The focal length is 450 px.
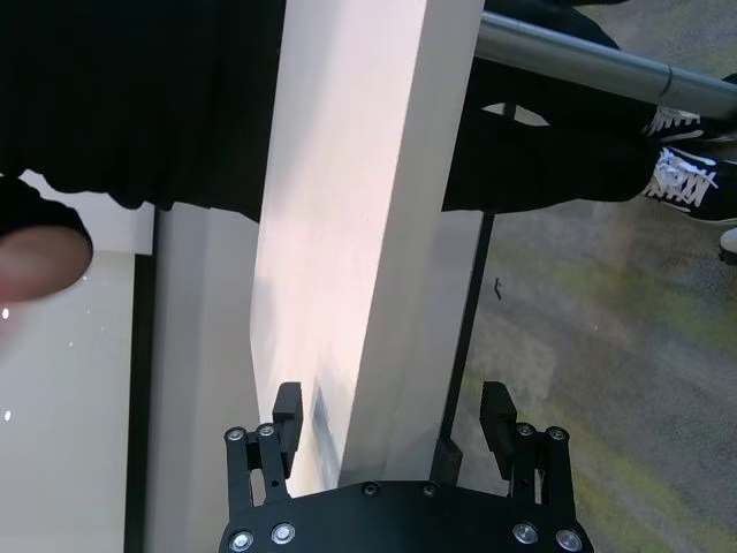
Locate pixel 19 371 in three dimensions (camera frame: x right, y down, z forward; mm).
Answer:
(-969, 270, 1253)

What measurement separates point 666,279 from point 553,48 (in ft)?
2.54

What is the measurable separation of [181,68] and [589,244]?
980mm

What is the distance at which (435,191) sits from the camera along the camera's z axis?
126 millimetres

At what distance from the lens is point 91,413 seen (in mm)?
1342

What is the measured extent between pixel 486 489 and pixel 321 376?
152.7 cm

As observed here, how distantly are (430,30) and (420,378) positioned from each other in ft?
5.28

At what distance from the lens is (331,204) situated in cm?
18.7

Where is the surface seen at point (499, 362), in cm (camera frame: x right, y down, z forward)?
(42.3, 27.3, 141.7)

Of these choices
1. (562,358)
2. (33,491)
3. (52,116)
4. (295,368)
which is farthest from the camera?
(33,491)

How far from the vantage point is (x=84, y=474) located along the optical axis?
1.38 m

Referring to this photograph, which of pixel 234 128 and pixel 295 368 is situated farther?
pixel 234 128

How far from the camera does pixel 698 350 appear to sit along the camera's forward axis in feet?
2.70

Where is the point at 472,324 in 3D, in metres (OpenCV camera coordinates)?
(0.380, 0.172, 1.586)

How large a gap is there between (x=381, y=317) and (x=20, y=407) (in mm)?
1552

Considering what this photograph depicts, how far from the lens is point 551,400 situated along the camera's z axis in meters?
1.18

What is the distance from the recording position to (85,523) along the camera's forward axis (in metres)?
1.41

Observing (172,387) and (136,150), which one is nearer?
(136,150)

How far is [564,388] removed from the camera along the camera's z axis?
1134 mm

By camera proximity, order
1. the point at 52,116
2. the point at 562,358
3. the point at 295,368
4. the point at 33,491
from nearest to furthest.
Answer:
the point at 295,368, the point at 52,116, the point at 562,358, the point at 33,491

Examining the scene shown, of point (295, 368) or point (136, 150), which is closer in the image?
point (295, 368)

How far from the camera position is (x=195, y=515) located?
1525 mm

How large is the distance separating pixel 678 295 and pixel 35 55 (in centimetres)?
105.6
